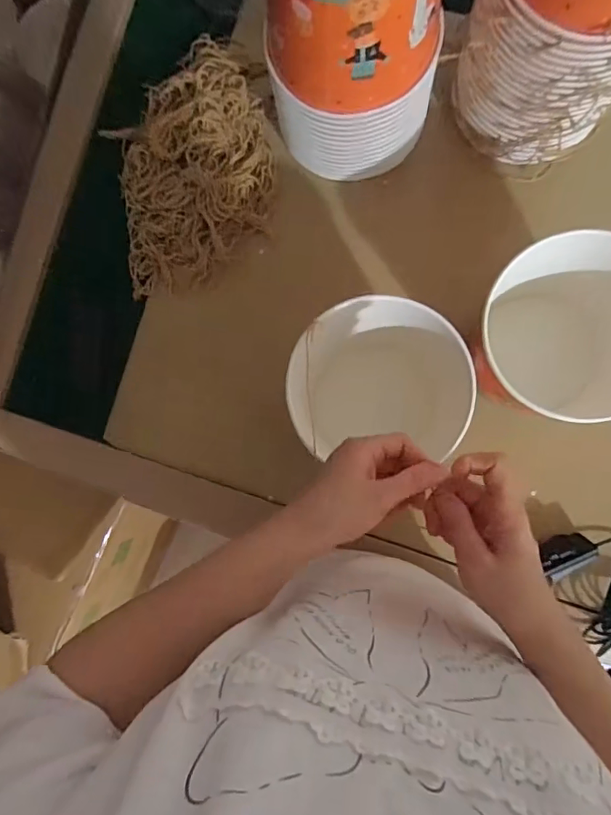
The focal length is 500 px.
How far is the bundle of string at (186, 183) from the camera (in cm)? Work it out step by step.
Endpoints: (197, 39), (196, 284)
True span ≈ 28.2 cm
Span in pixels = √((197 − 196)² + (284 − 39)²) = 245 px
Distance from the camera = focal length × true span / span in pixels = 500 × 28.2 / 245 = 57.6 cm
